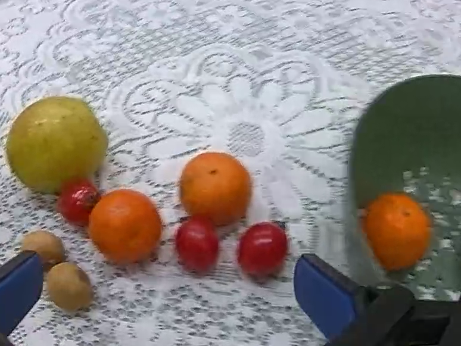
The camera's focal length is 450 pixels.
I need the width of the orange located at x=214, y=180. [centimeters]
4.5 cm.
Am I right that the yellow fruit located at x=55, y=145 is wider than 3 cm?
Yes.
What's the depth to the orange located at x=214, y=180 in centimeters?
26.9 cm.
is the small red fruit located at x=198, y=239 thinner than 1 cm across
No.
